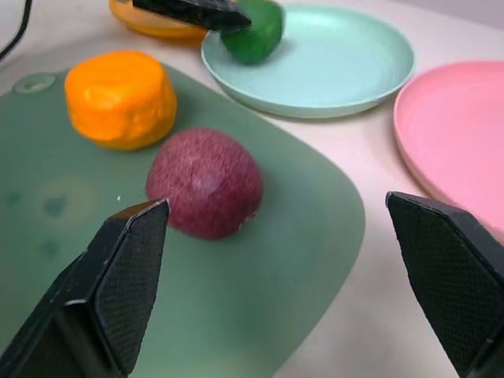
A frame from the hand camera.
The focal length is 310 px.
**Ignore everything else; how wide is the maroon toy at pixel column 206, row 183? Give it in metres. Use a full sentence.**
Edge to edge, the maroon toy at pixel column 206, row 183 spans 0.060 m.

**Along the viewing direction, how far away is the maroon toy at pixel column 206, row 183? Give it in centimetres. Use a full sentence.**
Measured from the camera, the maroon toy at pixel column 206, row 183 is 14.9 cm away.

